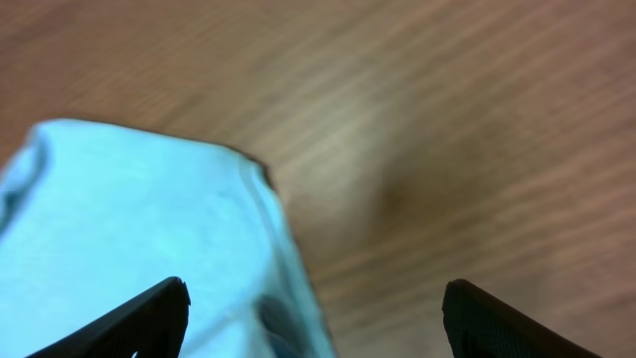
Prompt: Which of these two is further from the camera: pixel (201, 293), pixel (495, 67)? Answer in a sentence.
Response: Seen from the camera, of pixel (201, 293) and pixel (495, 67) the further one is pixel (201, 293).

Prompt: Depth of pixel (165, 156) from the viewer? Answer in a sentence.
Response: Relative to the camera, pixel (165, 156) sits at a depth of 18.3 centimeters.

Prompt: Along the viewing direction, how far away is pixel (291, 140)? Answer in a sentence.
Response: Measured from the camera, pixel (291, 140) is 17.1 centimeters away.

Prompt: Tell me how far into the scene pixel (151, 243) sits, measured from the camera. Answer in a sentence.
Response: In camera coordinates, pixel (151, 243) has a depth of 18.6 centimeters.

